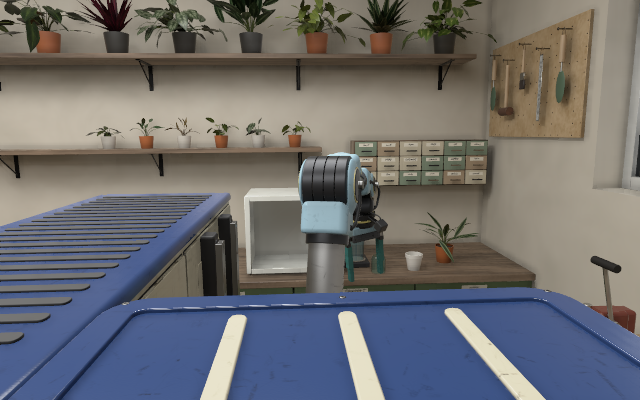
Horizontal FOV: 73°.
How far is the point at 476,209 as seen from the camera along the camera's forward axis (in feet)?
9.055

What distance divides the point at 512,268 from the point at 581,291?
0.442 meters

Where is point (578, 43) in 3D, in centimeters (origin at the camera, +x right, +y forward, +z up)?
(105.8, 178.2, 64.1)

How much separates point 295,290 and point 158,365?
1.924m

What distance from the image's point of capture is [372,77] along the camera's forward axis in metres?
2.599

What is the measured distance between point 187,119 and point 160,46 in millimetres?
434

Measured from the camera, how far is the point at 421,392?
20.1cm

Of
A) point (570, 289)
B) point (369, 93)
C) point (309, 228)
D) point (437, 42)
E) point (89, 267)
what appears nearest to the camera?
point (89, 267)

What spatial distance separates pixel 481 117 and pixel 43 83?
8.492 feet

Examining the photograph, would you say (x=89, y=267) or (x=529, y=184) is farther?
(x=529, y=184)

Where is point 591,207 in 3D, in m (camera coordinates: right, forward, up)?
(1.088, 1.744, -0.030)

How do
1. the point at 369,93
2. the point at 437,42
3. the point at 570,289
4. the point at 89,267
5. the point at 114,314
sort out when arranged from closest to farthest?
the point at 114,314 → the point at 89,267 → the point at 570,289 → the point at 437,42 → the point at 369,93

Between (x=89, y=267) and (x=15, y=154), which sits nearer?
(x=89, y=267)

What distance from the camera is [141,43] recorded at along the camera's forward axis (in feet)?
8.182

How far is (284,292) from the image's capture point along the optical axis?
211.6cm

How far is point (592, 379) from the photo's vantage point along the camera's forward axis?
0.691ft

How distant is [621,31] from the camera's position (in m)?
1.650

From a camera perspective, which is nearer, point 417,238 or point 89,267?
point 89,267

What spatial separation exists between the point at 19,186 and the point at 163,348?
113.39 inches

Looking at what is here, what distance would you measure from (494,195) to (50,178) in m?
2.635

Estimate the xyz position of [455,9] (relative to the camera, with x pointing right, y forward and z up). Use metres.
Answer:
(0.694, 2.230, 0.976)

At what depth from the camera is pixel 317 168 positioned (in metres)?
0.738

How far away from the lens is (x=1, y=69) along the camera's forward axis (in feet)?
8.105
